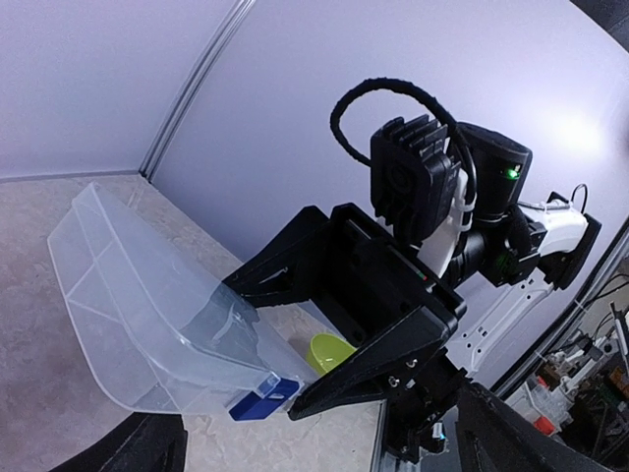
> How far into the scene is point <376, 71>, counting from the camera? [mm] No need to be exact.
Roughly 657 mm.
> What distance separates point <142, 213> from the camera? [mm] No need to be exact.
616 mm or so.
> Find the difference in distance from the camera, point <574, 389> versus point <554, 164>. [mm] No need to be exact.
Just about 396 mm.
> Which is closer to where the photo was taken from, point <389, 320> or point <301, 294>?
Point <389, 320> is closer to the camera.
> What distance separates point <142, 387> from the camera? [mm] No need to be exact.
It's roughly 58 mm from the lens.
